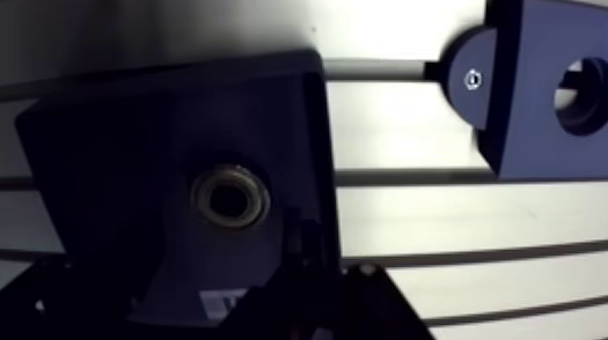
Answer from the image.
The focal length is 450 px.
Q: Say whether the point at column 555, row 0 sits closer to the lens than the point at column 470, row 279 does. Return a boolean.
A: True
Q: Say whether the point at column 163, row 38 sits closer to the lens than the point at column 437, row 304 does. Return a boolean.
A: True
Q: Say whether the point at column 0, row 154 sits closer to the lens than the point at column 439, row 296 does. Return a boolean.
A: True
